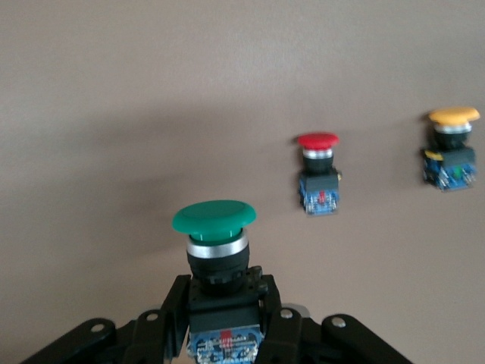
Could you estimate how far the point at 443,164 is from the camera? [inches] The distance between the lens and the point at 443,164 is 11.0 inches.
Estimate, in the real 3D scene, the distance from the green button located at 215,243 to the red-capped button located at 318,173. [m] Going straight from the green button located at 215,243 to the red-capped button located at 318,173 covers 0.177 meters.
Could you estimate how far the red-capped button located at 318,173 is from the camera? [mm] The estimated depth of the red-capped button located at 318,173 from the camera is 279 millimeters.
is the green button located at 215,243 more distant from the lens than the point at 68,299 no
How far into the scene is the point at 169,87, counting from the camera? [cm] The distance between the lens and the point at 169,87 is 26.7 centimeters.
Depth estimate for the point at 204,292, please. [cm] Along the camera's viewing axis, the point at 204,292 is 13.4 centimeters out.
